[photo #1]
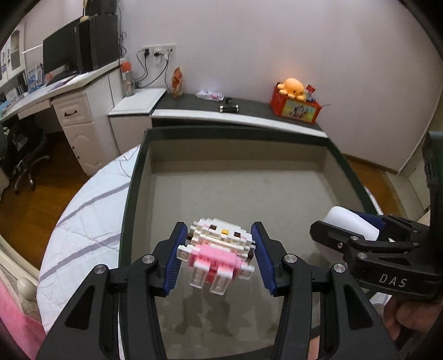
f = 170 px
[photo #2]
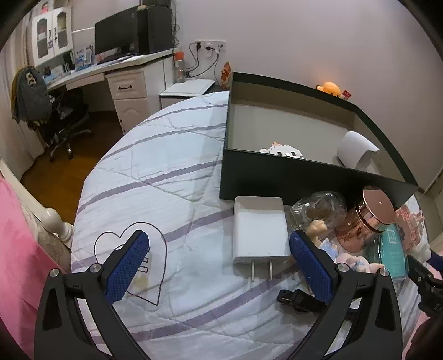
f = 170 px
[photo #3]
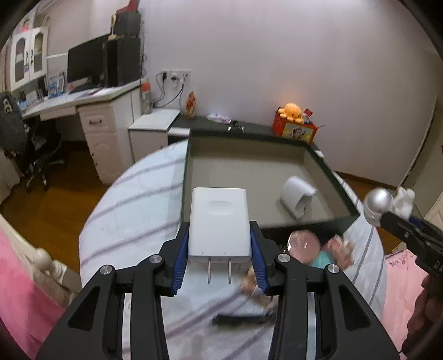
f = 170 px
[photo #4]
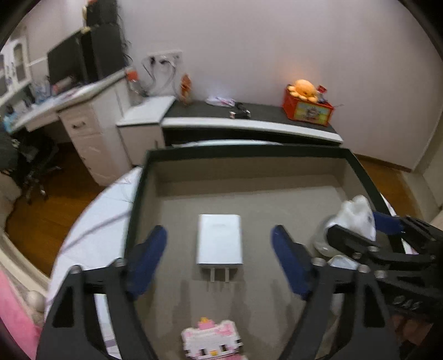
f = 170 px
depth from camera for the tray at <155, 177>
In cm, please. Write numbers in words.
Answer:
nineteen centimetres
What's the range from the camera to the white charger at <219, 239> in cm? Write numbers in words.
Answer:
fourteen centimetres
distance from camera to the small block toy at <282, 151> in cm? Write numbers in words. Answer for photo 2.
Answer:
sixteen centimetres
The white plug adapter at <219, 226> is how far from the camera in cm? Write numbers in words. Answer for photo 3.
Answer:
ten centimetres
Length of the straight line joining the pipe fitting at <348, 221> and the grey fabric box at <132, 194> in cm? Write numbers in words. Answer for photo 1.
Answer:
nineteen centimetres
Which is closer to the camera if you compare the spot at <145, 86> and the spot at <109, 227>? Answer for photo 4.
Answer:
the spot at <109, 227>
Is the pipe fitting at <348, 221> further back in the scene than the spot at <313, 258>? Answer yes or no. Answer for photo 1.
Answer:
no
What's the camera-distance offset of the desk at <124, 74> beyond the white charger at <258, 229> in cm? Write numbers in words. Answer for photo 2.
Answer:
sixty-five centimetres
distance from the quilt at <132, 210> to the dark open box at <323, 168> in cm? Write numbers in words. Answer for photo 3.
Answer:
thirty-seven centimetres
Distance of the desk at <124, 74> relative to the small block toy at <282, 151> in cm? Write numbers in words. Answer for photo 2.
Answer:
one hundred six centimetres
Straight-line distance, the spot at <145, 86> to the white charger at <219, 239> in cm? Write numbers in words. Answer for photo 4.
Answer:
one hundred thirty centimetres
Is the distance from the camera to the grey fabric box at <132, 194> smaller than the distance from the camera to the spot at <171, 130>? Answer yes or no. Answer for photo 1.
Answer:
yes
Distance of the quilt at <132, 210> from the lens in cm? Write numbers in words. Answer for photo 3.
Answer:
twenty-three centimetres
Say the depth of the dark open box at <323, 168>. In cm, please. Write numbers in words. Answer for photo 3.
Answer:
thirty-one centimetres
